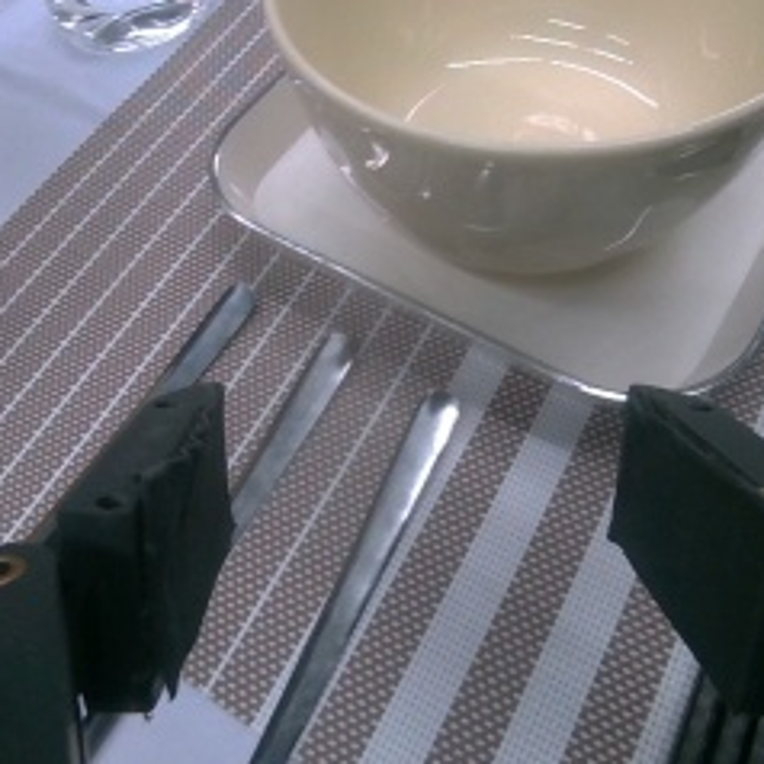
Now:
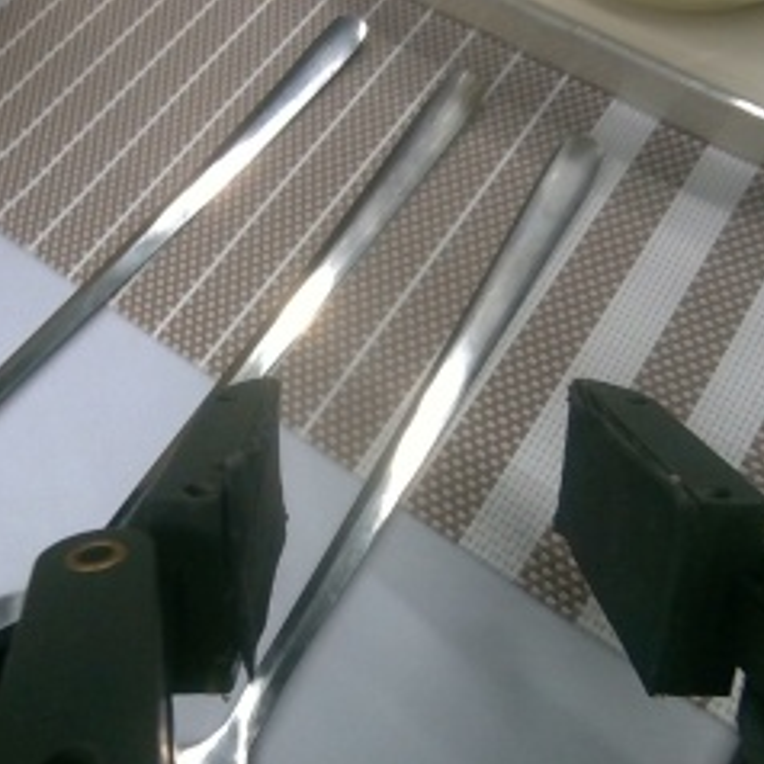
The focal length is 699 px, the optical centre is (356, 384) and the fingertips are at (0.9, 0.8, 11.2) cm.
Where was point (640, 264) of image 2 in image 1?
[495, 508]
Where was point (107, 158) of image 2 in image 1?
[35, 427]
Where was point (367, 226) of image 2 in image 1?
[261, 482]
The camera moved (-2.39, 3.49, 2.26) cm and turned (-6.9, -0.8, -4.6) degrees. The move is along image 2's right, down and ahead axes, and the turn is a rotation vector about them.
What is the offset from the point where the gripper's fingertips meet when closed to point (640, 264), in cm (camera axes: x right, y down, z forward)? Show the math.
Match in image 1: (495, 508)
Lens distortion: small
With the camera's turn undone = (495, 508) rotated by (6.9, 0.8, 4.6) degrees = (496, 434)
Disparity in y = 434 - 264 = 170 px
Pixels from centre = 434 - 384 = 50 px
Depth = (focal length × move down - pixels from centre × move ahead) / disparity = (699 × 3.49 - 50 × 2.26) / 170 = (2439.51 - 113) / 170 = 2326.51 / 170 = 13.7 cm
Right of the camera = (x - centre x) × depth / focal length = (640 - 356) × 13.7 / 699 = 5.6 cm
Down from the camera = (y - centre y) × depth / focal length = (264 - 384) × 13.7 / 699 = -2.4 cm
Offset = (right, down, depth) - fingertips = (5.6, -2.4, 13.7) - (0.9, 0.8, 11.2) = (4.7, -3.2, 2.5) cm
Between the fingers? no
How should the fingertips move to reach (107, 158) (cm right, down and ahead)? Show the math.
Match in image 1: (35, 427)
Lens distortion: small
With the camera's turn undone = (35, 427) rotated by (6.9, 0.8, 4.6) degrees = (47, 317)
Disparity in y = 317 - 158 = 159 px
Pixels from centre = 317 - 384 = -67 px
Depth = (focal length × move down - pixels from centre × move ahead) / disparity = (699 × 3.49 - (-67) × 2.26) / 159 = (2439.51 - (-151.42)) / 159 = 2590.93 / 159 = 16.3 cm
Right of the camera = (x - centre x) × depth / focal length = (107 - 356) × 16.3 / 699 = -5.8 cm
Down from the camera = (y - centre y) × depth / focal length = (158 - 384) × 16.3 / 699 = -5.3 cm
Offset = (right, down, depth) - fingertips = (-5.8, -5.3, 16.3) - (0.9, 0.8, 11.2) = (-6.7, -6.1, 5.1) cm
Between the fingers? no
